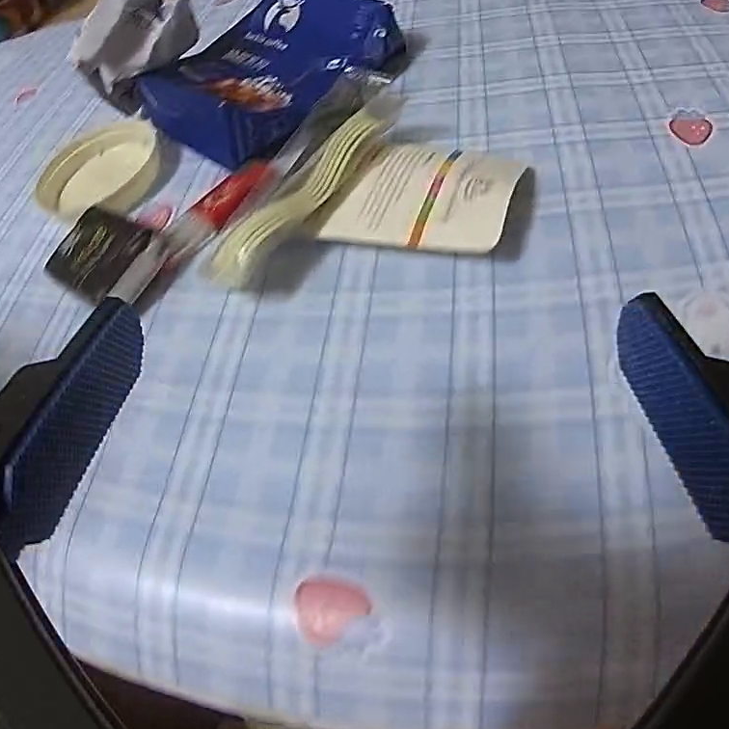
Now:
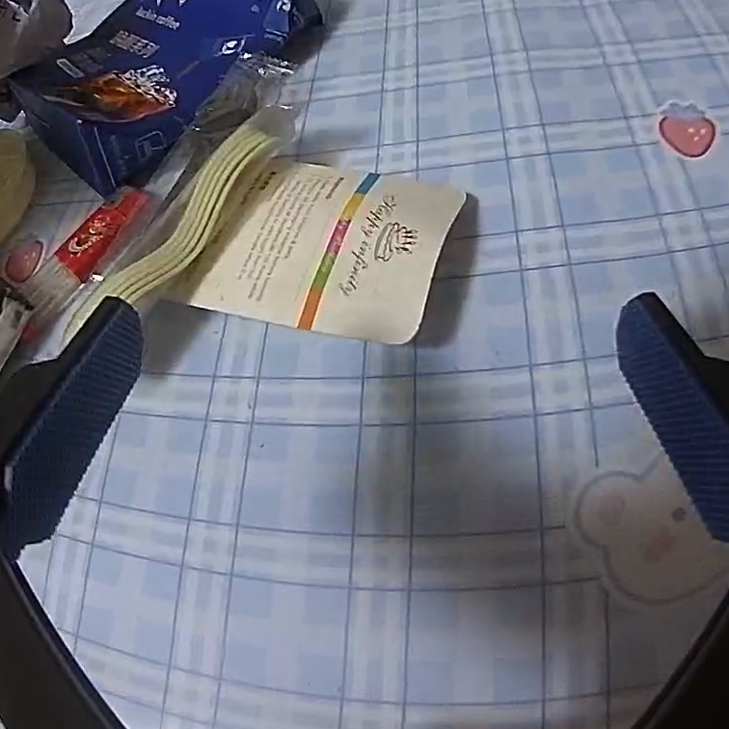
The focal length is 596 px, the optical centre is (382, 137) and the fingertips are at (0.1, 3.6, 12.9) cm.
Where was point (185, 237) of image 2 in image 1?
[315, 188]
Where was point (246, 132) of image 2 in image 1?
[360, 117]
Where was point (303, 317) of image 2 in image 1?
[411, 238]
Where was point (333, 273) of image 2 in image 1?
[433, 209]
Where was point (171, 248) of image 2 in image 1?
[303, 196]
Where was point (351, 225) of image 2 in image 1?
[445, 179]
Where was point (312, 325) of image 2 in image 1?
[419, 243]
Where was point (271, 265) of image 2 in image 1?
[385, 206]
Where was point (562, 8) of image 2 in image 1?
[597, 43]
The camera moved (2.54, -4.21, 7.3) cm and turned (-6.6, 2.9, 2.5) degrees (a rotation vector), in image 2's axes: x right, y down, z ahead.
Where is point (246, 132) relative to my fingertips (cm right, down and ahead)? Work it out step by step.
Match in image 1: (360, 117)
Lens distortion: small
Corrected for the turn = (360, 117) rotated by (6.6, -2.9, -2.5) degrees = (327, 49)
Shift in y = 49 - 132 = -83 px
Pixels from centre = 49 - 137 = -88 px
Depth = (focal length · move down - pixels from centre · move ahead) / shift = (596 · (-4.21) - (-88) · 7.3) / (-83) = (-2509.16 - (-642.4)) / (-83) = -1866.76 / (-83) = 22.5 cm
Right of the camera = (x - centre x) · depth / focal length = (246 - 382) · 22.5 / 596 = -5.1 cm
Down from the camera = (y - centre y) · depth / focal length = (132 - 137) · 22.5 / 596 = -0.2 cm
Offset = (right, down, depth) - fingertips = (-5.1, -0.2, 22.5) - (0.1, 3.6, 12.9) = (-5.2, -3.8, 9.6) cm
Would closing now pinch that exact spot? no
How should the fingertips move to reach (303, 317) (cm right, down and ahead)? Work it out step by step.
Match in image 1: (411, 238)
Lens distortion: small
Corrected for the turn = (411, 238) rotated by (6.6, -2.9, -2.5) degrees = (383, 168)
Shift in y = 168 - 317 = -149 px
Pixels from centre = 168 - 137 = 31 px
Depth = (focal length · move down - pixels from centre · move ahead) / shift = (596 · (-4.21) - 31 · 7.3) / (-149) = (-2509.16 - 226.3) / (-149) = -2735.46 / (-149) = 18.4 cm
Right of the camera ≈ -2.6 cm
Down from the camera ≈ 5.8 cm
Offset = (right, down, depth) - fingertips = (-2.6, 5.8, 18.4) - (0.1, 3.6, 12.9) = (-2.7, 2.2, 5.5) cm
Would closing now pinch that exact spot? no
